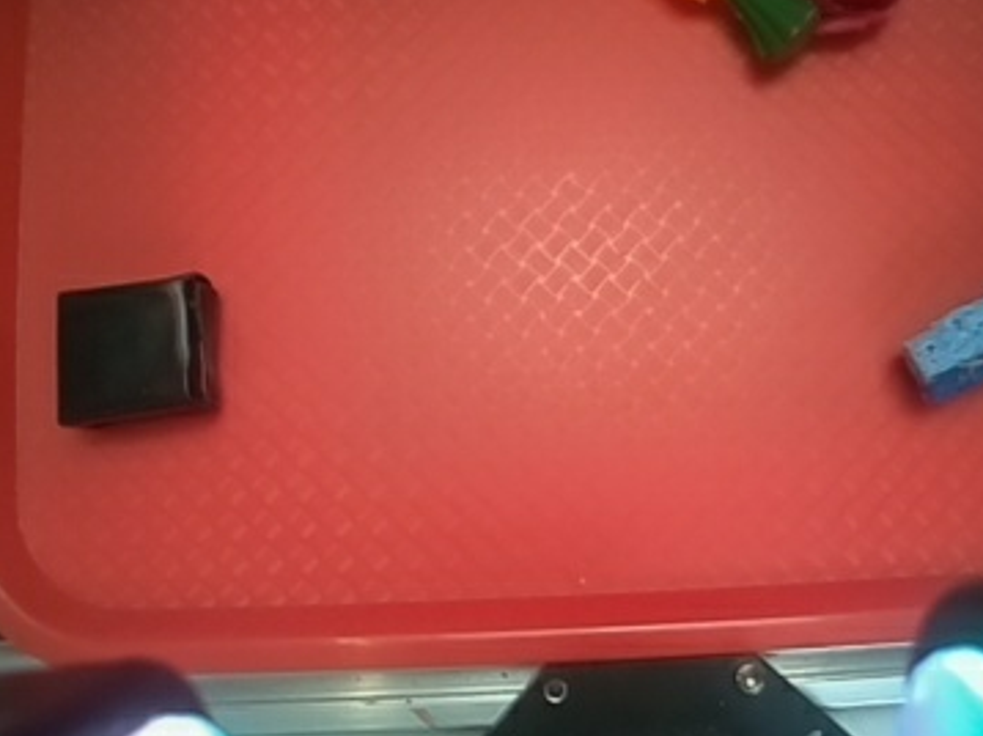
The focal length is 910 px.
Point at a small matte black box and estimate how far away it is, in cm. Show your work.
Location: (135, 350)
Opposite edges: (59, 351), (215, 351)
Span in the image = 215 − 59 = 156 px
Actual span ≈ 4.8 cm
Distance from the camera = focal length × actual span ÷ span in the image = 910 × 4.8 ÷ 156 = 28.0 cm
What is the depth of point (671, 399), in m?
0.285
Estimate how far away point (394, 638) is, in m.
0.265
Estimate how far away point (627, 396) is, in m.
0.285
